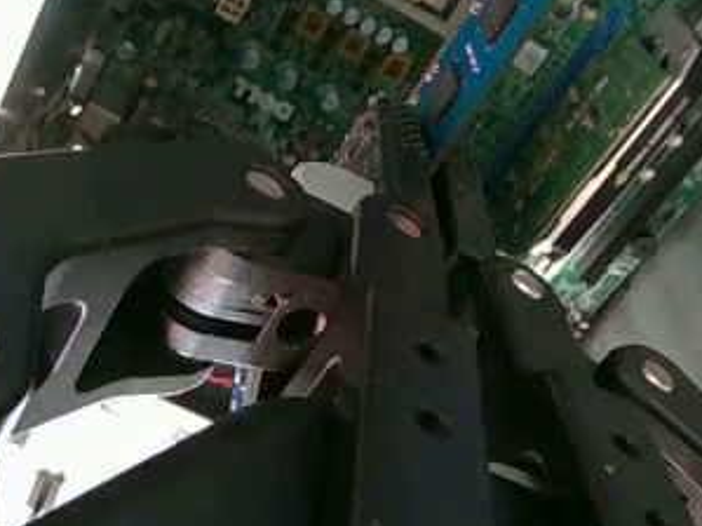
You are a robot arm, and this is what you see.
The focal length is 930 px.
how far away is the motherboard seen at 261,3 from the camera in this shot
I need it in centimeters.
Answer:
I'd say 35.6 centimeters.
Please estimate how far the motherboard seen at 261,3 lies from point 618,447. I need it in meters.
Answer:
Approximately 0.292 meters.
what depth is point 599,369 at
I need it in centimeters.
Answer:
It's roughly 12.1 centimeters from the lens.
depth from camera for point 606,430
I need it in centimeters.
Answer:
Roughly 9.9 centimeters.
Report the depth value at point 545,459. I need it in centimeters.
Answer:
Its depth is about 9.9 centimeters.
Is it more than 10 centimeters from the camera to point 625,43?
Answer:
yes
